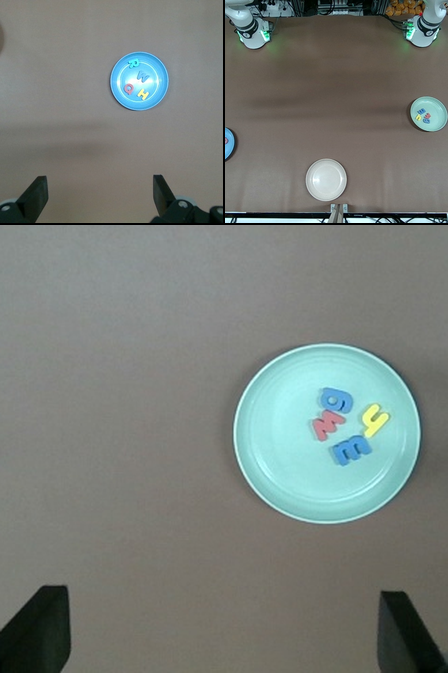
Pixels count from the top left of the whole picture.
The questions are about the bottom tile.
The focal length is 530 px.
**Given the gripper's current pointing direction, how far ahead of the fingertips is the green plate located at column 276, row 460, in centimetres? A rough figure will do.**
44 centimetres.

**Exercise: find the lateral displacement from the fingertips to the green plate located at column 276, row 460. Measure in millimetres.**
Right 30 millimetres.

